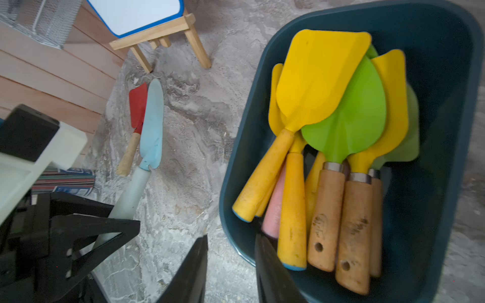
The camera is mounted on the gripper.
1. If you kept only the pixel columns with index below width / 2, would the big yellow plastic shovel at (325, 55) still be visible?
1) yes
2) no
2) no
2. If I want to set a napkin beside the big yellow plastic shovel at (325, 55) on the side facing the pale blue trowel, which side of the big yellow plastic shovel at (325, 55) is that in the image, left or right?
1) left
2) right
1) left
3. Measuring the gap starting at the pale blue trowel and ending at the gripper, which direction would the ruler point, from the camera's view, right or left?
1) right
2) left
1) right
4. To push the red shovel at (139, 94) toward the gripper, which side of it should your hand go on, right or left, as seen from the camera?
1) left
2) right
1) left
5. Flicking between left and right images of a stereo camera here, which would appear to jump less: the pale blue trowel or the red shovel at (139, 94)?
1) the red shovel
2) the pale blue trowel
1) the red shovel
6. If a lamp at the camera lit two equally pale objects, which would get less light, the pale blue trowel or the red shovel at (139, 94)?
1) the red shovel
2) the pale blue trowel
1) the red shovel
